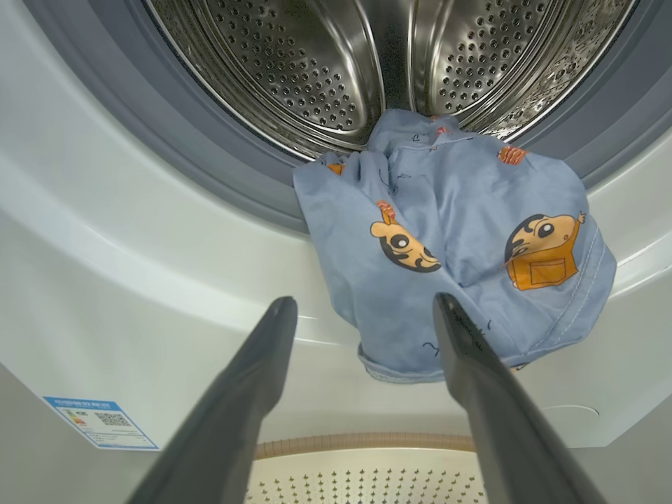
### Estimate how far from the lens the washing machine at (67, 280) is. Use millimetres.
about 206 millimetres

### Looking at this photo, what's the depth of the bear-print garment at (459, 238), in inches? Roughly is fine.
about 7 inches

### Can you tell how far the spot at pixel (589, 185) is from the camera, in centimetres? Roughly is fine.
about 17 centimetres

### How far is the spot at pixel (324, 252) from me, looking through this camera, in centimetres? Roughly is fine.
about 18 centimetres

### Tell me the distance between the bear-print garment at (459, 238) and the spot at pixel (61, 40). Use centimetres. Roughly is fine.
about 19 centimetres

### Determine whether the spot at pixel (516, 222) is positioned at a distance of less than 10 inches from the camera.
yep

